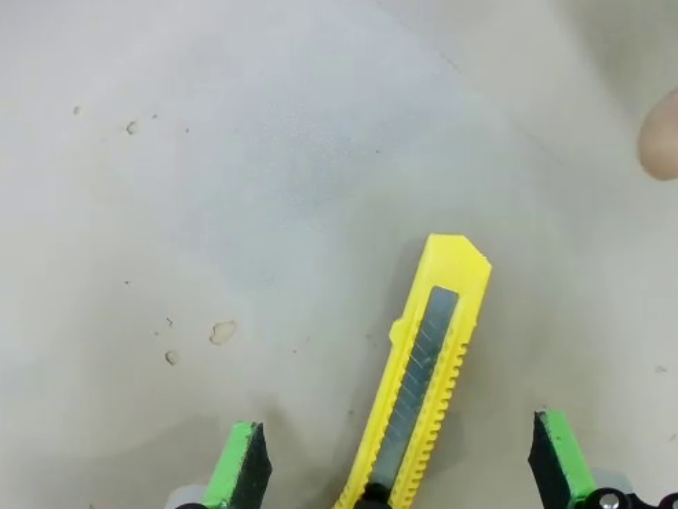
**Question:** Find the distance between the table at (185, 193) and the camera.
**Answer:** 16.3 cm

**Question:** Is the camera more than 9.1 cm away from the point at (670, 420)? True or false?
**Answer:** true

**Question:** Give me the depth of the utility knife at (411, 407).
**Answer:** 15.8 cm

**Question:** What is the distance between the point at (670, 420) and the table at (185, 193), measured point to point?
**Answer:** 20.3 cm

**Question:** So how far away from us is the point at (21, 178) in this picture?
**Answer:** 16.7 cm

